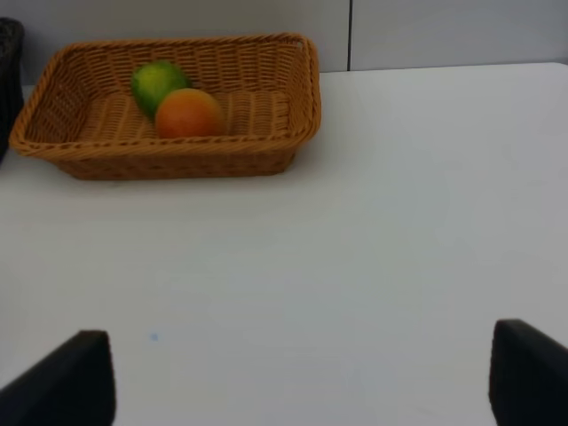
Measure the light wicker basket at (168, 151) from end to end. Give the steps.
Real size ≈ 29.4 cm
Endpoints: (19, 116), (320, 102)
Size in the image = √((320 − 19)² + (116 − 102)²) = 301 px
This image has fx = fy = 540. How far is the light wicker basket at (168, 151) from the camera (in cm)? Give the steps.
Distance = focal length × real size / size in the image = 540 × 29.4 / 301 = 52.7 cm
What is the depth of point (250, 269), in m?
0.47
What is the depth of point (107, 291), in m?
0.46
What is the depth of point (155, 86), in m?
0.56
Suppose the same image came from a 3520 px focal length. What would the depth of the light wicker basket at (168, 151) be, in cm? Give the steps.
Distance = focal length × real size / size in the image = 3520 × 29.4 / 301 = 343.8 cm
